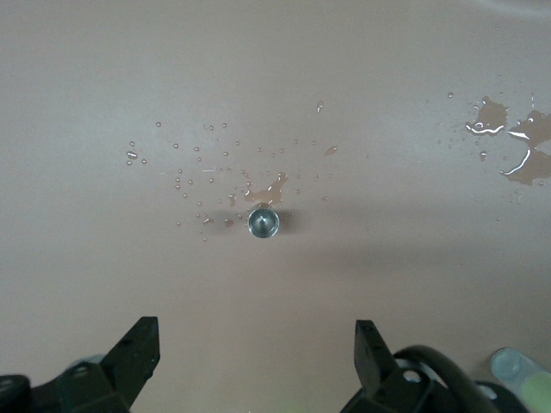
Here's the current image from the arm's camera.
To get the metal cup at 263,218 straight ahead of the gripper, up or down in its camera view?

Shift up.

What forward advance puts the fingertips level with the metal cup at 263,218? Give it in cm.

Roughly 35.7 cm ahead of the tips.

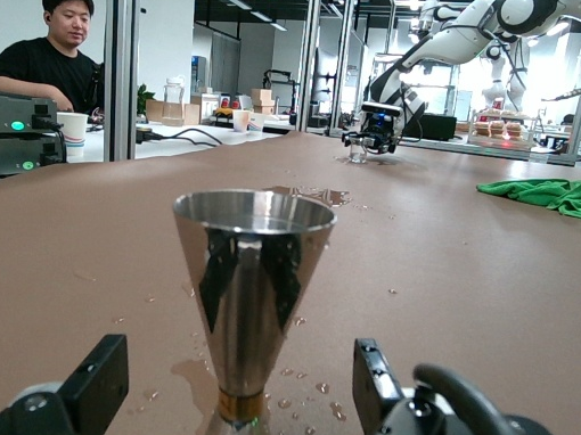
To get the jigger at 253,243 straight ahead of the gripper, up or down in its camera view?

Shift up.

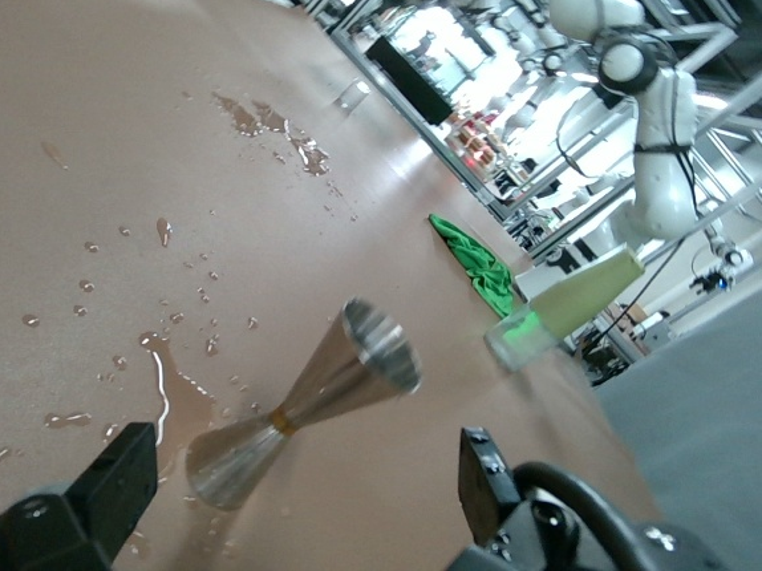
To get the jigger at 365,364 straight ahead of the gripper, up or down in its camera view?

Shift up.

